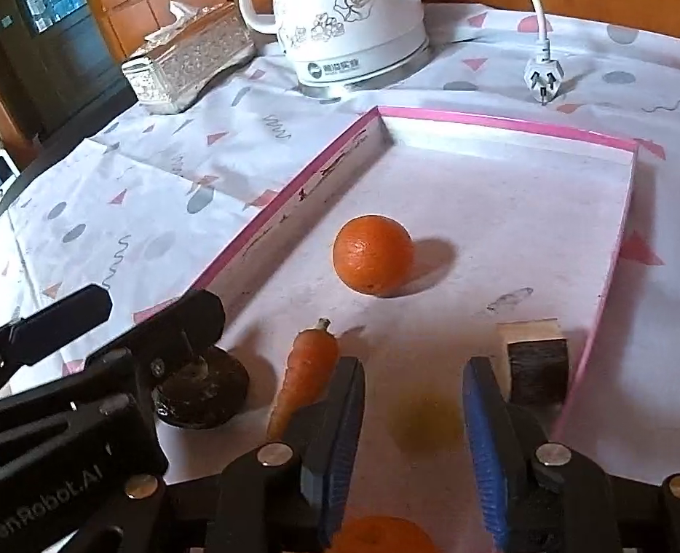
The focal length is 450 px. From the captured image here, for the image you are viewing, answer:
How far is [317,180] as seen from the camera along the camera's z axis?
0.283 m

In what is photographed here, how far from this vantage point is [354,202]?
28.3cm

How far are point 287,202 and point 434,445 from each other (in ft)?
0.546

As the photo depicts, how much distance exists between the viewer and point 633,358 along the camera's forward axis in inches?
6.30

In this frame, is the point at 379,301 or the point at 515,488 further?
the point at 379,301

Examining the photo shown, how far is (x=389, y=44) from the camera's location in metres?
0.379

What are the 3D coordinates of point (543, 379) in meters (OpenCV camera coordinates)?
(0.069, 0.037, 0.141)

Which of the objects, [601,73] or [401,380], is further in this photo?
[601,73]

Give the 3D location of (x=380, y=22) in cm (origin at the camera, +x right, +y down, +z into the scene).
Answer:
(3.0, -23.0, 36.0)

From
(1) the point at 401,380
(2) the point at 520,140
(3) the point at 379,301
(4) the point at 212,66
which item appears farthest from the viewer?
(4) the point at 212,66

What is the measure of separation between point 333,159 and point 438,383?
0.168m

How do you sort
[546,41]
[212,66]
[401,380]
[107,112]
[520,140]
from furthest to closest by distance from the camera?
[107,112] > [212,66] > [546,41] > [520,140] > [401,380]

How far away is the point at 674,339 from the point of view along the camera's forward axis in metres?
0.158

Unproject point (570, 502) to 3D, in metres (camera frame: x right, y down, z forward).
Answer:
(0.037, 0.039, 0.061)

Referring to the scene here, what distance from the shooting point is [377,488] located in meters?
0.161

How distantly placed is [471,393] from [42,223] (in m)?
0.555

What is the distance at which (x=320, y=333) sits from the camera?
0.650ft

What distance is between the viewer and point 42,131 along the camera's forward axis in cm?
309.1

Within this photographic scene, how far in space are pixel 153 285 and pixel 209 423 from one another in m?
0.147

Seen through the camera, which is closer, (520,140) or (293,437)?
(293,437)

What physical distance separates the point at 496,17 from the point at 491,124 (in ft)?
0.688

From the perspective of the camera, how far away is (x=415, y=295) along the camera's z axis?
0.218 metres

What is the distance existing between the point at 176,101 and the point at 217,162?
229 millimetres
